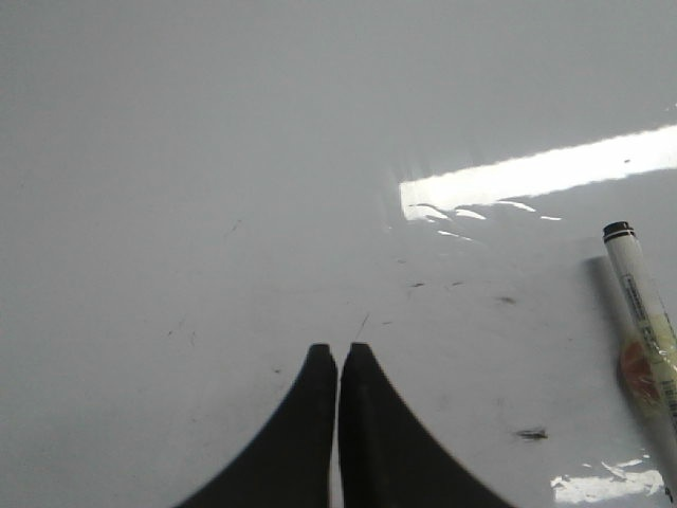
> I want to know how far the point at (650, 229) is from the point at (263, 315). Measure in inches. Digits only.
8.9
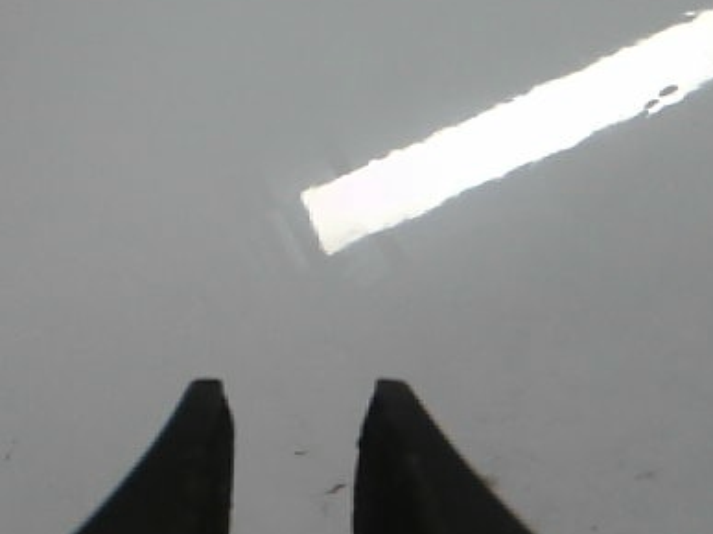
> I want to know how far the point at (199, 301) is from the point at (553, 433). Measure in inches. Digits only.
5.4
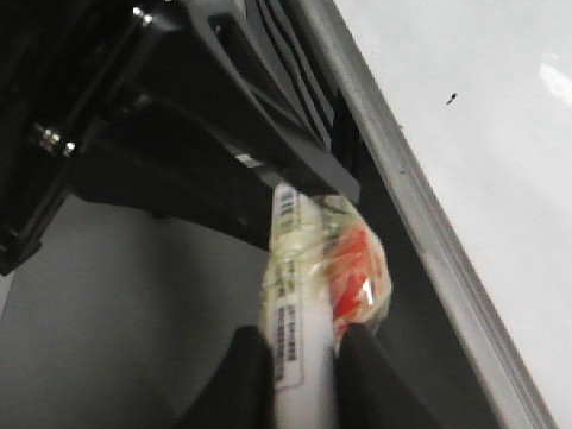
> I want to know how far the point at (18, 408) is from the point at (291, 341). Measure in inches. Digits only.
46.1
